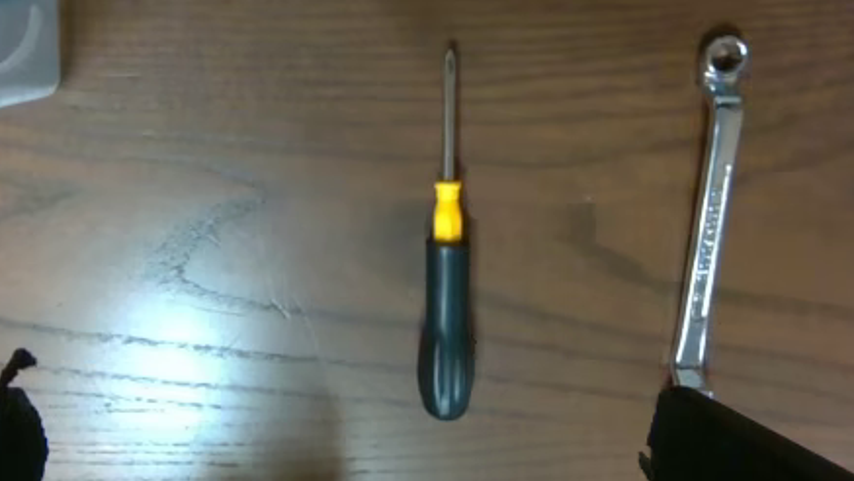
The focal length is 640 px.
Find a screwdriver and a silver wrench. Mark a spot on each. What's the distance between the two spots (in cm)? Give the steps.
Screwdriver: at (448, 347), depth ~ 25.2 cm
Silver wrench: at (725, 53), depth ~ 24.4 cm
Offset in the image plane ~ 15.7 cm
Depth offset = 25.2 - 24.4 = 0.8 cm
Straight-line distance = sqrt(offset in the image plane**2 + depth offset**2) = sqrt(15.7**2 + 0.8**2) = 15.7 cm
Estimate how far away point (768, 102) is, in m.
0.250
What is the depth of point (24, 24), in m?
0.238
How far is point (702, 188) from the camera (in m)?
0.253
